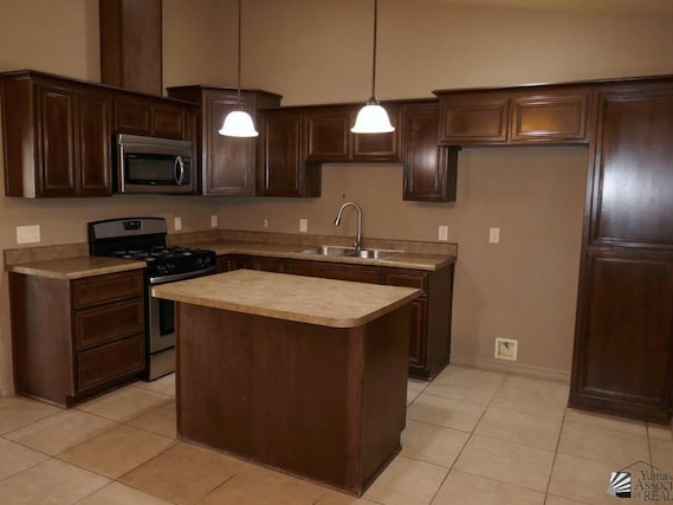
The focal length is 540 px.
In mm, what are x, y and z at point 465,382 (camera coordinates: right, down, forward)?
(1015, 1024, 4230)

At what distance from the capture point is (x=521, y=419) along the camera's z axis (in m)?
3.57

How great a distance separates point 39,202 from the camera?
393cm

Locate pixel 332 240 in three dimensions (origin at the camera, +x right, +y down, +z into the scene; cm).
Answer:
(-3, -11, 510)

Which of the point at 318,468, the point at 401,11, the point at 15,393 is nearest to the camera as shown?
the point at 318,468

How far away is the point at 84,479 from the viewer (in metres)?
2.73

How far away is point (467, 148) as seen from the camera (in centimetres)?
443

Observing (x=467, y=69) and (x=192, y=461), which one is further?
(x=467, y=69)

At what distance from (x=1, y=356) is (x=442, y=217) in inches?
139

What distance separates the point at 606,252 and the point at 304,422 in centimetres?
228

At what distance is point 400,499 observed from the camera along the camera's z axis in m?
2.61

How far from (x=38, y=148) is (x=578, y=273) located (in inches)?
151

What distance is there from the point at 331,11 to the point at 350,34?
0.31 meters

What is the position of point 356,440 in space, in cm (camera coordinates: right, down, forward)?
(10, 91, 259)

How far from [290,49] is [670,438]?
14.3 ft

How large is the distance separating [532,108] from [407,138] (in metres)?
1.03

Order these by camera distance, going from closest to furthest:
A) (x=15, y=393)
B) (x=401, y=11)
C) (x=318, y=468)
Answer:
(x=318, y=468) → (x=15, y=393) → (x=401, y=11)

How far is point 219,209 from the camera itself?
5684 mm

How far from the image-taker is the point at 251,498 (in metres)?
2.58

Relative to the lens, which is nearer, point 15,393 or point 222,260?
point 15,393

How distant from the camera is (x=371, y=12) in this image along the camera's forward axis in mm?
4700

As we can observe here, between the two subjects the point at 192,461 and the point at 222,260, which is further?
the point at 222,260

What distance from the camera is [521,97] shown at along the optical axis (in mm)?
3809
